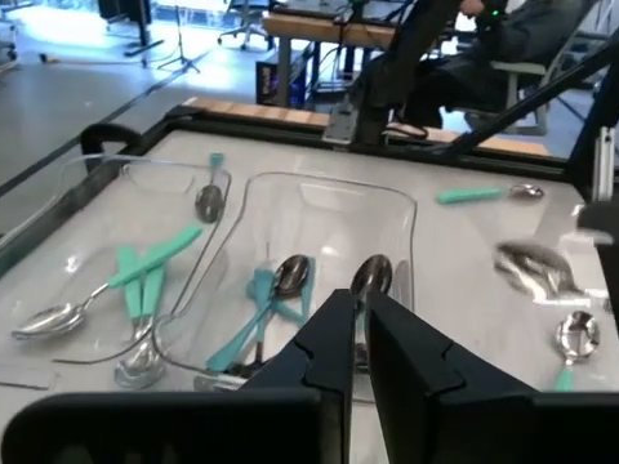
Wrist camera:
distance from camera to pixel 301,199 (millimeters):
595
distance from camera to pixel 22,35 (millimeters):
4680
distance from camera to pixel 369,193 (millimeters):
618
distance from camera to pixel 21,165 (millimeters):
2382
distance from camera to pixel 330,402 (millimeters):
41
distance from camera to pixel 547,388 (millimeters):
359
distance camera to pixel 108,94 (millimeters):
3401
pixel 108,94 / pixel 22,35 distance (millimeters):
2285
